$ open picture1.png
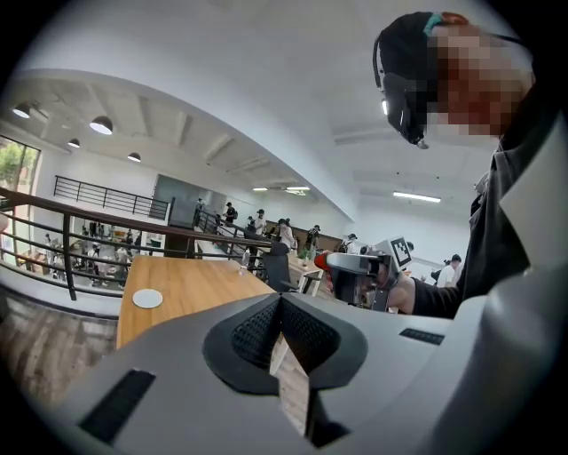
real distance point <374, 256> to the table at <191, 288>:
88.2 cm.
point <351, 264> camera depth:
21.8 cm.
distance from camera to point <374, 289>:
22.3 cm.
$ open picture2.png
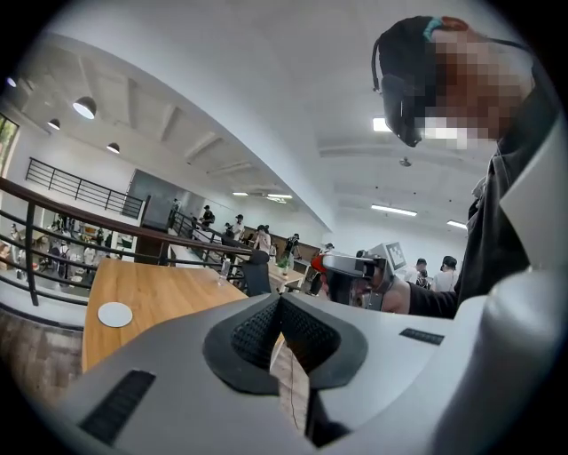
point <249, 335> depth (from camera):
7.0 cm.
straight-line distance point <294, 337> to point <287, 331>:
1.0 cm.
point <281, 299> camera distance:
9.9 cm.
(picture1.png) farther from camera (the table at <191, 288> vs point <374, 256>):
The table at <191, 288>.
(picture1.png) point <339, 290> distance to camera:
25.2 cm.
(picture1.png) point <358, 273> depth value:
21.9 cm.
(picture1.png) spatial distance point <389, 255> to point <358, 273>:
7.7 cm.
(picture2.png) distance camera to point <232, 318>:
7.0 cm.
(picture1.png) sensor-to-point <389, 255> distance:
22.3 cm.
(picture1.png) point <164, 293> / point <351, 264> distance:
82.8 cm.
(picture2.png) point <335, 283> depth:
25.3 cm.
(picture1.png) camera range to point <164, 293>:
52.1 cm.
